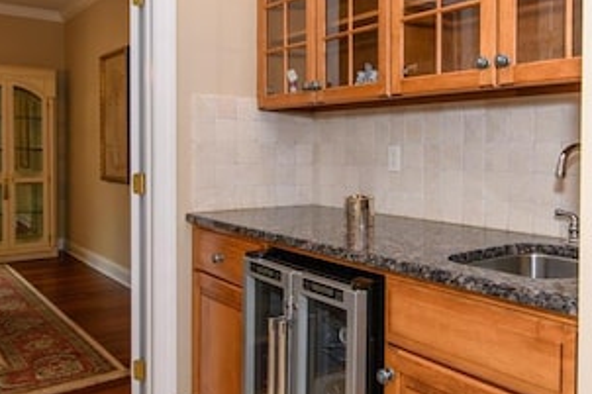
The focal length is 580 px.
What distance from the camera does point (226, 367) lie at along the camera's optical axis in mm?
2302

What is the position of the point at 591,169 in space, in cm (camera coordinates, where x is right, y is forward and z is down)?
(54, 97, -5)

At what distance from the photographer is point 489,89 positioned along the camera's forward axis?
1625mm

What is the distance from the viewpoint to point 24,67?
636 cm

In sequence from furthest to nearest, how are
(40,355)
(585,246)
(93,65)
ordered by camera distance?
(93,65), (40,355), (585,246)

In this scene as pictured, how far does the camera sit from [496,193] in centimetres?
196

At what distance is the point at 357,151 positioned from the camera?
260 cm

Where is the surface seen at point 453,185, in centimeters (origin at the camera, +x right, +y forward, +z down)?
(61, 213, -5)

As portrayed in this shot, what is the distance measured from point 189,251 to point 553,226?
1514 millimetres

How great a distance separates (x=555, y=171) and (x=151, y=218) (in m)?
1.61

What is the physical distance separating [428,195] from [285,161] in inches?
32.3

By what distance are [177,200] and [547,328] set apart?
1.76m

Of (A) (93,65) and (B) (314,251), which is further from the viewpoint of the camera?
(A) (93,65)

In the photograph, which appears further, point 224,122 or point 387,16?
point 224,122

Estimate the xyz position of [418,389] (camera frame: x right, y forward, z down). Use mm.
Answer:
(307, 1410, 468)

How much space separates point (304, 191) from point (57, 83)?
4650 millimetres

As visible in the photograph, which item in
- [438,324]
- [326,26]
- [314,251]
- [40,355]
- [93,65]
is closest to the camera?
[438,324]

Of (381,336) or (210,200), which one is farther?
(210,200)

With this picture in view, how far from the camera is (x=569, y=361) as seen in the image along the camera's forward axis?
41.8 inches

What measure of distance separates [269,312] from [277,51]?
1.20m

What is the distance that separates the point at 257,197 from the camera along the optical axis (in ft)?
9.01

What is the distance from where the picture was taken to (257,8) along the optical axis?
8.78ft

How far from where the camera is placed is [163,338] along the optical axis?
2553 millimetres
